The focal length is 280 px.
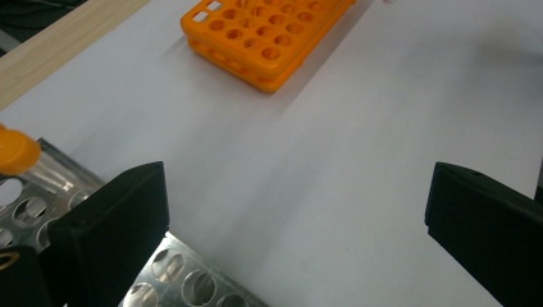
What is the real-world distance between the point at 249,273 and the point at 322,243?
67 mm

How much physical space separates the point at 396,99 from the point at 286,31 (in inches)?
5.74

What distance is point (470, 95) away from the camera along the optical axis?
1.057ft

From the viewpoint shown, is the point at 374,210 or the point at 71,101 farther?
the point at 71,101

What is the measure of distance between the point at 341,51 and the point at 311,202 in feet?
0.649

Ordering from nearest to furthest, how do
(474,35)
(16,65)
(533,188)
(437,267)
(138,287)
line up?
(138,287)
(437,267)
(533,188)
(16,65)
(474,35)

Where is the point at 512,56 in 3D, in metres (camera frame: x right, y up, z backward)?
(0.310, 0.123, -0.352)

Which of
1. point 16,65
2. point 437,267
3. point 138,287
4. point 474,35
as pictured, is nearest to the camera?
point 138,287

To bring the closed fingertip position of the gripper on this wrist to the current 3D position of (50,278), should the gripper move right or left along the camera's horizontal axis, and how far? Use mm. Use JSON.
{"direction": "left", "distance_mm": 56}

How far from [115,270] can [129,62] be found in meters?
0.317

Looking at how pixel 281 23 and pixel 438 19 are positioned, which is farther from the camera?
pixel 438 19

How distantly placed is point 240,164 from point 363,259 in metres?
0.140

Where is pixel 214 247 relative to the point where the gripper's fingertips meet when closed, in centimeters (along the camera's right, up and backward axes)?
(-5.8, -7.4, -12.4)

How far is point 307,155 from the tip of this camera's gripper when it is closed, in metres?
0.169

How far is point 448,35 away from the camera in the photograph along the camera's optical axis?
1.195ft

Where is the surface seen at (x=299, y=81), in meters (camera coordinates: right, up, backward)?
(0.033, 0.083, -0.320)

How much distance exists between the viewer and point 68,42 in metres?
0.360

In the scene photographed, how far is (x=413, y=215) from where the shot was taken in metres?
0.257

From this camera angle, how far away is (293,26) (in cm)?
29.4

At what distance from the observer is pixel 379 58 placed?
1.120ft

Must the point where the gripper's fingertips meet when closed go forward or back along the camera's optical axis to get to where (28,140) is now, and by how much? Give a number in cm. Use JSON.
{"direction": "forward", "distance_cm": 2.8}

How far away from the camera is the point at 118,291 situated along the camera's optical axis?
0.067 m

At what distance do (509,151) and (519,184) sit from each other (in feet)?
0.123

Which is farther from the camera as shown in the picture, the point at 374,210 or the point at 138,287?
the point at 374,210

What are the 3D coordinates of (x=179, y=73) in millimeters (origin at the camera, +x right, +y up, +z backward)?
(-104, 91, -318)

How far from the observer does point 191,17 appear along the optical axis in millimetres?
290

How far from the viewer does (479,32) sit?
1.210 feet
